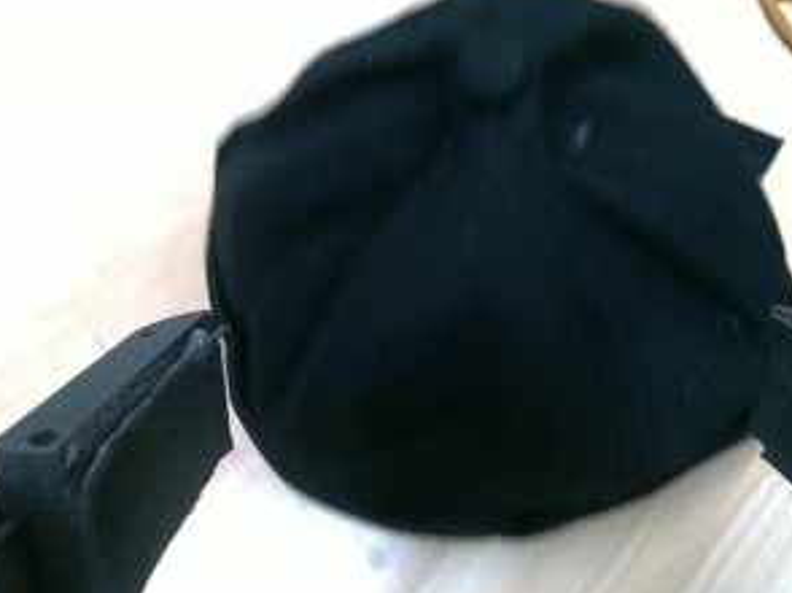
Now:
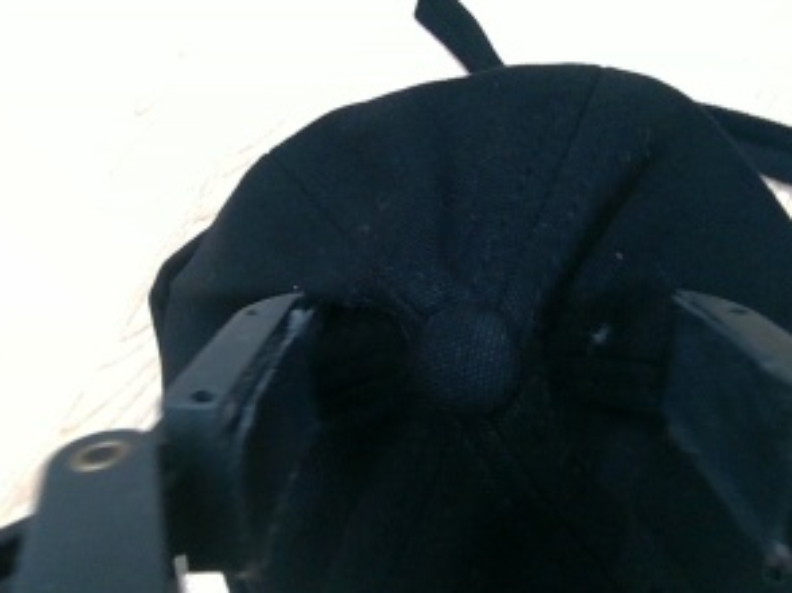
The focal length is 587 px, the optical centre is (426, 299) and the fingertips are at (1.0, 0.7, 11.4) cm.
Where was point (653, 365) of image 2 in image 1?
[620, 166]
